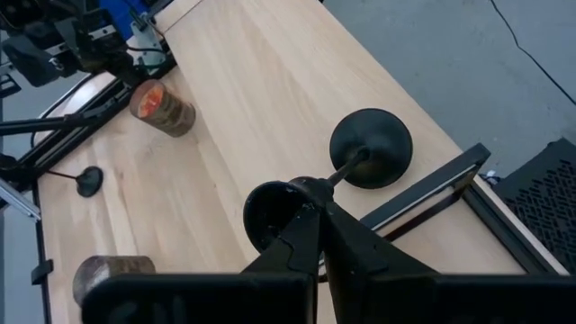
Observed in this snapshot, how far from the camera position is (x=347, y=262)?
67 millimetres

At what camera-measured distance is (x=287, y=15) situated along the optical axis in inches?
13.97

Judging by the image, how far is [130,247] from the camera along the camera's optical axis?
534 millimetres

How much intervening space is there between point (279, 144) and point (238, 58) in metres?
0.136

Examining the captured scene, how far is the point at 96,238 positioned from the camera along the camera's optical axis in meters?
0.572

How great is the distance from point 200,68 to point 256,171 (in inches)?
6.95

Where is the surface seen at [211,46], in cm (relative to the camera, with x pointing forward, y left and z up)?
(39.0, 10.7, 15.8)

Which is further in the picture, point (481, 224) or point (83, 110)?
point (83, 110)

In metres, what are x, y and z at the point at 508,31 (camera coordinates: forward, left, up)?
(1.180, -0.899, 0.544)

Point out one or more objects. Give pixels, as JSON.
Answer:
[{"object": "black candle stick holder", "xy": [346, 169]}]

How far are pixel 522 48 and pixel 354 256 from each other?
1489mm

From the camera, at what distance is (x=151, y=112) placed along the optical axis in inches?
19.43

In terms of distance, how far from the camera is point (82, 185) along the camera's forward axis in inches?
24.35

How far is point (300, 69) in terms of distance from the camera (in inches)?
12.83

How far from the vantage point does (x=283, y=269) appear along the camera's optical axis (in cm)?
5.9

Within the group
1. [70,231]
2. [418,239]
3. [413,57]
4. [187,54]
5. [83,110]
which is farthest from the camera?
[413,57]

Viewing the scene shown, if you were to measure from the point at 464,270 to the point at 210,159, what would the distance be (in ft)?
1.374

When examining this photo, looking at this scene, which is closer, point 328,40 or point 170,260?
point 328,40
